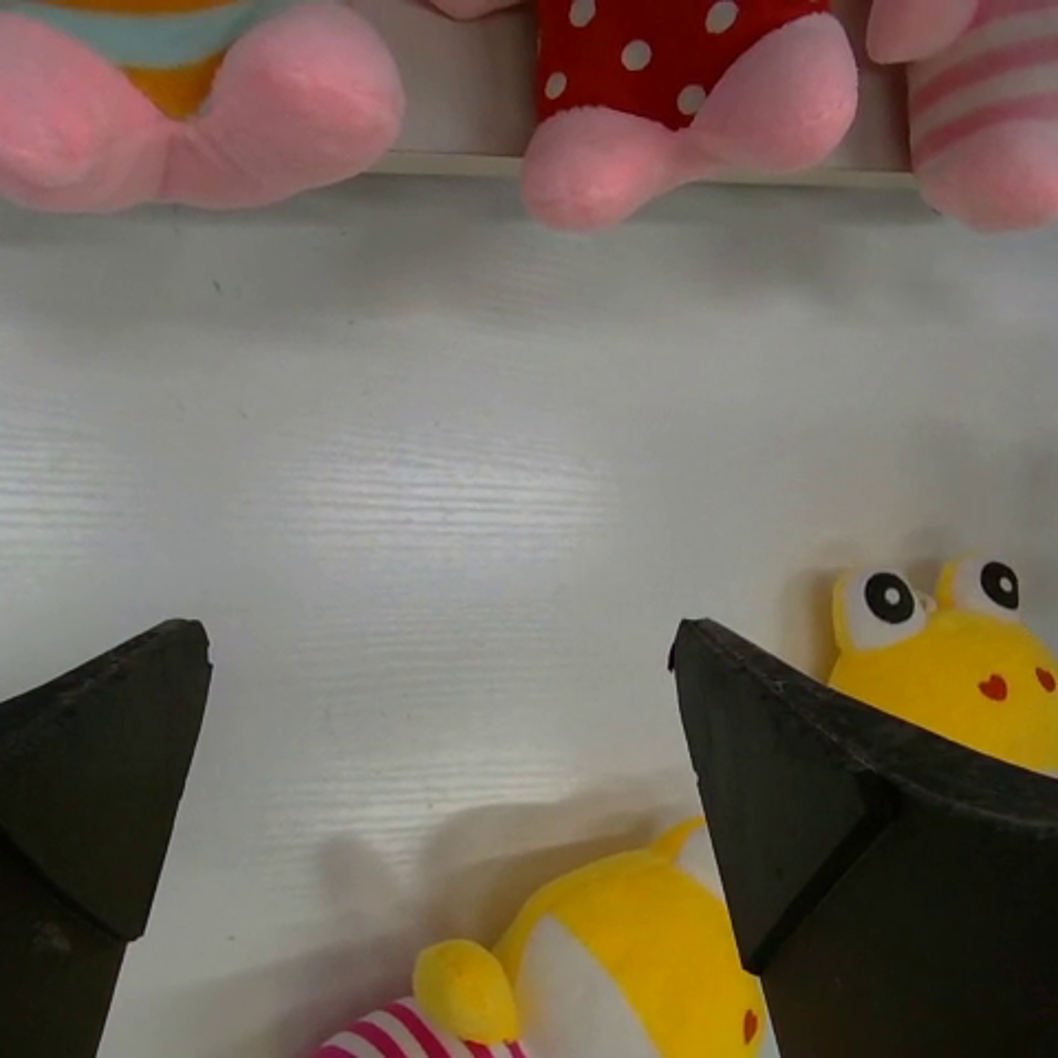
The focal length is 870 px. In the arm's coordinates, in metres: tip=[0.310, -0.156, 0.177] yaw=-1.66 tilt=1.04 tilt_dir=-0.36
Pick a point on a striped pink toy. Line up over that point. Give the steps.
Striped pink toy: at (1037, 120)
Going straight down, the gripper lands at: (257, 627)
Offset right in the image ≈ 0.244 m
Offset up in the image ≈ 0.176 m
Image right, in the arm's axes = (cos(yaw), sin(yaw)) = (cos(-1.66), sin(-1.66)) = (-0.089, -0.996)
Image up, in the arm's axes = (-sin(yaw), cos(yaw)) = (0.996, -0.089)
Move = offset right × image right + offset up × image up = 0.244 × (-0.089, -0.996) + 0.176 × (0.996, -0.089) = (0.154, -0.259) m
Goal = tip + move = (0.310, -0.156) + (0.154, -0.259) = (0.464, -0.415) m
Length of the move = √(0.154² + (-0.259)²) = 0.301 m
Already lined up (within 0.02 m)? 0.301 ≥ 0.02, so no
